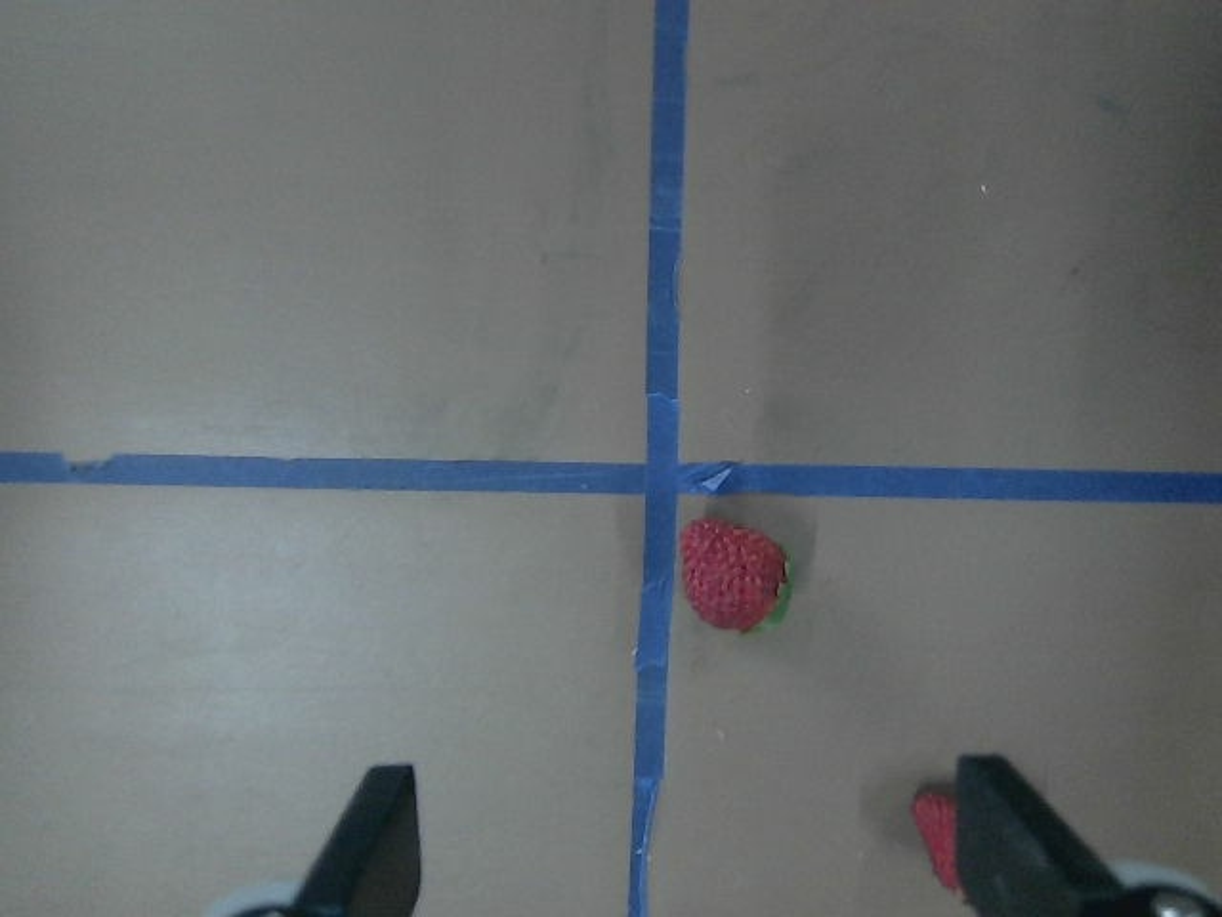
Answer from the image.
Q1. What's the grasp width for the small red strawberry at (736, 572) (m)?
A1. 0.030 meters

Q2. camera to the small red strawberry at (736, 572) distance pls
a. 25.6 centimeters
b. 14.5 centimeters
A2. a

